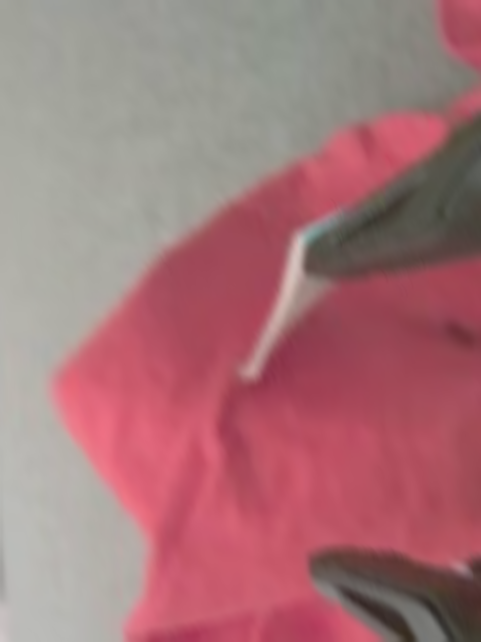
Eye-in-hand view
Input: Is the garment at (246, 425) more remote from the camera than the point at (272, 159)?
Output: No.
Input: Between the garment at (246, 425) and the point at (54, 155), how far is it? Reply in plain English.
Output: Looks like 8.1 inches.
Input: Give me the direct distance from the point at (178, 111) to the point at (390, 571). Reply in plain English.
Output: Around 6.8 inches, point to point.
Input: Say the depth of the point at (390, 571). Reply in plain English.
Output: The depth is 3.5 inches.
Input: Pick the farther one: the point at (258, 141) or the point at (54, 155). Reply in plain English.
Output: The more distant is the point at (54, 155).
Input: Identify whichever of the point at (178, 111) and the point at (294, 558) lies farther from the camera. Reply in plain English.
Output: The point at (178, 111), by depth.
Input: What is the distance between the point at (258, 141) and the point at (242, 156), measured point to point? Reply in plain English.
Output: I get 0.3 inches.
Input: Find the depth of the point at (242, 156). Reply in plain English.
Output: Estimated at 8.2 inches.
